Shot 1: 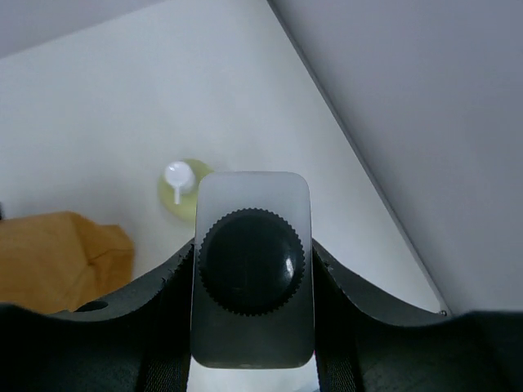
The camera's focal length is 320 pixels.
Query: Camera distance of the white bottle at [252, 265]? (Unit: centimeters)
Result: Roughly 10.1 cm.
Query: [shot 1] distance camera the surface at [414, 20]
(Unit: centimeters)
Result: About 34.5 cm from the camera.
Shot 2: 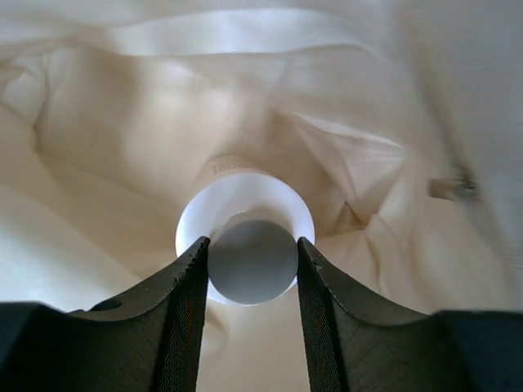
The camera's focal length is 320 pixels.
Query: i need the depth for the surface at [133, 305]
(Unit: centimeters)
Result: 7.6 cm.
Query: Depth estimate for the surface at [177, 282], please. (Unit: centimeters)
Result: Around 9.3 cm.
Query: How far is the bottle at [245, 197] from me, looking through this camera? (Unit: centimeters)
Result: Estimated at 14.9 cm.
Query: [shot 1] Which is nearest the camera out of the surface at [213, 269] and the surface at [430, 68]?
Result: The surface at [213, 269] is nearer.
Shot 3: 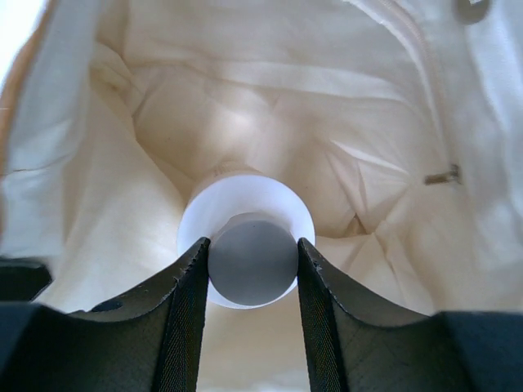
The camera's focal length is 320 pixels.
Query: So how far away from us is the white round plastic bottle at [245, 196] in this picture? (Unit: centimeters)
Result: Around 14.7 cm.
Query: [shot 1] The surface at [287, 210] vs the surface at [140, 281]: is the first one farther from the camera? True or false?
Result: True
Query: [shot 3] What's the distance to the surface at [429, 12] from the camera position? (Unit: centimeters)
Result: About 14.9 cm.
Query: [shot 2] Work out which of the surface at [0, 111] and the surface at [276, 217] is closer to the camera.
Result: Looks like the surface at [276, 217].
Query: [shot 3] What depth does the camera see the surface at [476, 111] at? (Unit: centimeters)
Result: The camera is 15.8 cm from the surface at [476, 111].
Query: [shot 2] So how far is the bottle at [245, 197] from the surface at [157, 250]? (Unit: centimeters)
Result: It's about 13.5 cm.
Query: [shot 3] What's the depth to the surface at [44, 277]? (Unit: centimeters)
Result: The camera is 15.8 cm from the surface at [44, 277].
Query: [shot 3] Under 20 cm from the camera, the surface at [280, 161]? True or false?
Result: False
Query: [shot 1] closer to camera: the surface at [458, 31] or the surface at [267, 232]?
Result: The surface at [267, 232] is closest.
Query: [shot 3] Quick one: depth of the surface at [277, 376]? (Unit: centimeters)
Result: 20.7 cm.
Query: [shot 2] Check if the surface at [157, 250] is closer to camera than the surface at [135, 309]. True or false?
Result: False
